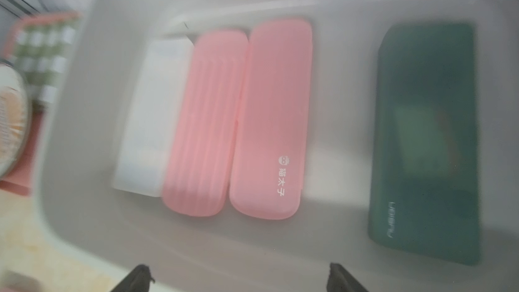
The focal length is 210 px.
I'd like to know the width of the light pink case at (267, 173). Report lengths in cm. No need to be exact. Tell me briefly.
Maybe 7 cm.
length the light pink case at (267, 173) please
Report lengths in cm. No need to be exact. Tell me briefly.
It measures roughly 21 cm.
